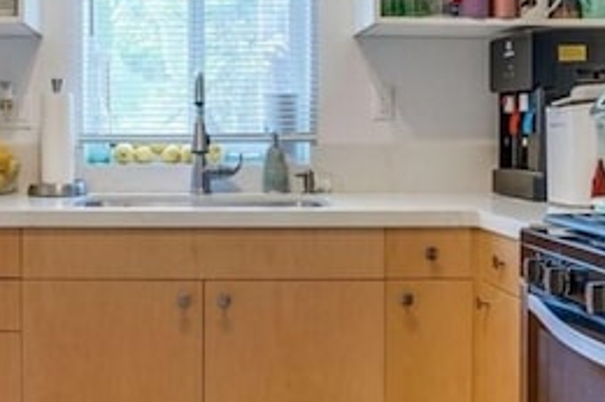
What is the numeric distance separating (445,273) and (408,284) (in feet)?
0.32

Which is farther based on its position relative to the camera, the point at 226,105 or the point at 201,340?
the point at 226,105

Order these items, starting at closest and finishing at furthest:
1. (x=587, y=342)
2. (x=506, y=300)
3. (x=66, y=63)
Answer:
(x=587, y=342) < (x=506, y=300) < (x=66, y=63)

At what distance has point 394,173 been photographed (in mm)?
2668

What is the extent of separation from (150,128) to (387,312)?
1016 mm

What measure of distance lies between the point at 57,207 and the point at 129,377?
0.46m

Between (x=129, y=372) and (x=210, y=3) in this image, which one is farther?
(x=210, y=3)

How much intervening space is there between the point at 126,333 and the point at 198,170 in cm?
69

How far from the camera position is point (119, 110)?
2.56 m

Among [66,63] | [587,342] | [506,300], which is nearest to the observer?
[587,342]

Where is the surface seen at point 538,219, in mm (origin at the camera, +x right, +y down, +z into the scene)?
(506, 34, 1832)

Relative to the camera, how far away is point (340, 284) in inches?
80.3

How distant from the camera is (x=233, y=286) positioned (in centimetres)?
200

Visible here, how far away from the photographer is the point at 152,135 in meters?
2.57

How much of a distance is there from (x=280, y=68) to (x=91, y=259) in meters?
1.00

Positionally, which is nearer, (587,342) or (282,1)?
(587,342)

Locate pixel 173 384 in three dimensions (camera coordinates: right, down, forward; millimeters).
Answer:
(-325, 450, 1984)

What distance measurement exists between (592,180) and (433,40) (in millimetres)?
804

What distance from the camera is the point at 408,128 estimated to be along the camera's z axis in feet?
8.79

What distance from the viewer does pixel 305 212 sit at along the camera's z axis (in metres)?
2.01

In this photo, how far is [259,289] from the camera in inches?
79.2

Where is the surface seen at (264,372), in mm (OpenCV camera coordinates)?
(-104, 422, 2020)

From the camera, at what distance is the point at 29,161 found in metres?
2.49
